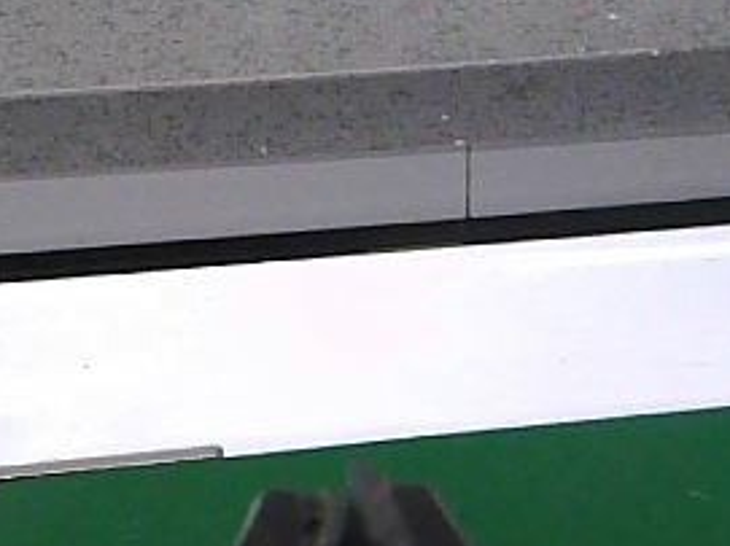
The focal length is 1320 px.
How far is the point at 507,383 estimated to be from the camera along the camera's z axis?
0.53 metres

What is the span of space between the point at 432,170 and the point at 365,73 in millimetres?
63

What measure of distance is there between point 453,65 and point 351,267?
107 mm

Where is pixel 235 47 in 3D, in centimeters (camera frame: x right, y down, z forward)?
(-5.6, -9.7, 56.6)

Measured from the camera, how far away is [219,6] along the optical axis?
0.60 metres

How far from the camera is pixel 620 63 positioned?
0.55 metres

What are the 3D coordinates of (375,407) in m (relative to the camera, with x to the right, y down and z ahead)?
(0.004, 0.054, 0.526)

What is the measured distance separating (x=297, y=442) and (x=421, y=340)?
7.7cm

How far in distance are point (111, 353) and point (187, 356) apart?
0.107 feet

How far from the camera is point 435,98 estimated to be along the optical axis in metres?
0.56

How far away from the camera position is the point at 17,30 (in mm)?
585

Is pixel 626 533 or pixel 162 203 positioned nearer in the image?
pixel 626 533

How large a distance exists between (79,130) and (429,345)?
0.17 metres

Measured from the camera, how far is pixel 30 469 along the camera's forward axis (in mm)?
409

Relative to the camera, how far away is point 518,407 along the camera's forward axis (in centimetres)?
52.3

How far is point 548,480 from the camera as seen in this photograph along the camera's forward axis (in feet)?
1.31

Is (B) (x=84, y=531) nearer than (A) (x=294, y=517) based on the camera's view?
No

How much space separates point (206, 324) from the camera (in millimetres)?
570

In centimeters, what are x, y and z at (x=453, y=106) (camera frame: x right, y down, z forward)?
(3.8, -7.1, 55.9)

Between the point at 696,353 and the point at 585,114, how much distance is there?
0.11 meters

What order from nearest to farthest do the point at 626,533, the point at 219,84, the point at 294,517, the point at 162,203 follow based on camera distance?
1. the point at 294,517
2. the point at 626,533
3. the point at 219,84
4. the point at 162,203

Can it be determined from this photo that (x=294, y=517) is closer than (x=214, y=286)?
Yes

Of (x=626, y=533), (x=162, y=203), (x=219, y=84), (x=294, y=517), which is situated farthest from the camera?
(x=162, y=203)
